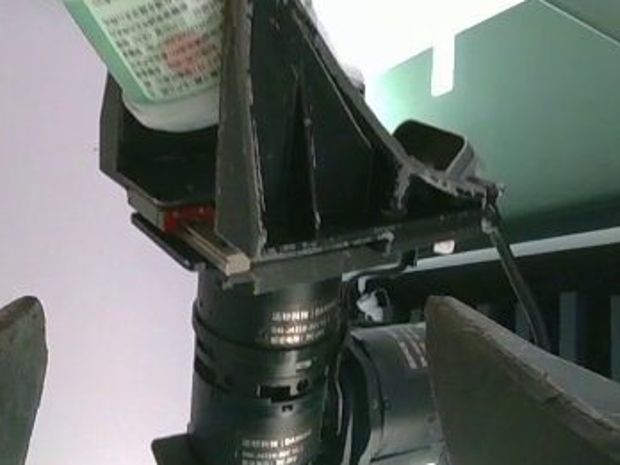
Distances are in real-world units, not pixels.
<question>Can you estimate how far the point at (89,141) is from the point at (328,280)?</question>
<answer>0.628 m</answer>
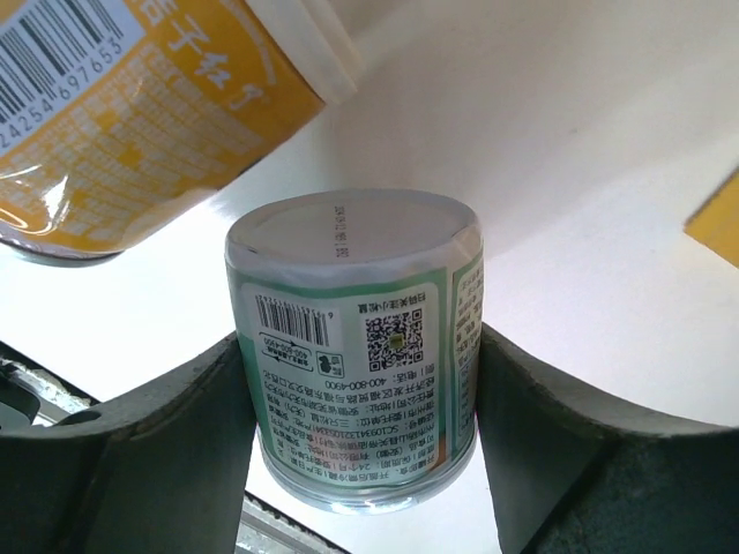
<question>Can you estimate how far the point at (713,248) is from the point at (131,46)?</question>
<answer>0.237 m</answer>
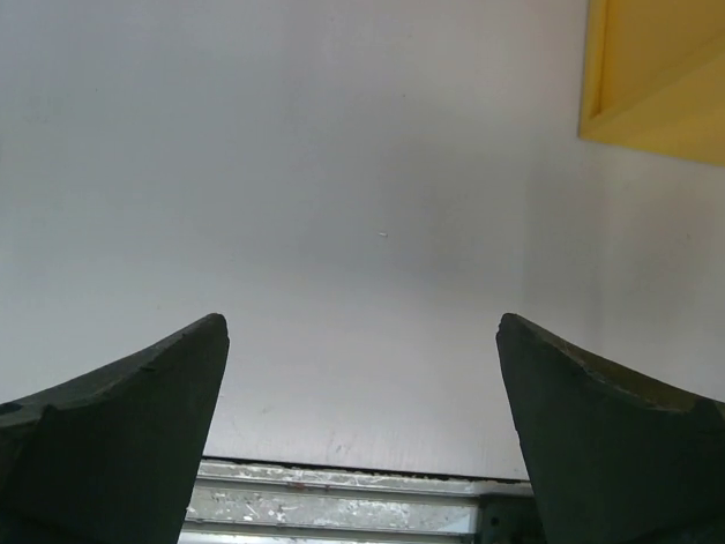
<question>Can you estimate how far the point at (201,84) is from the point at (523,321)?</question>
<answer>0.311 m</answer>
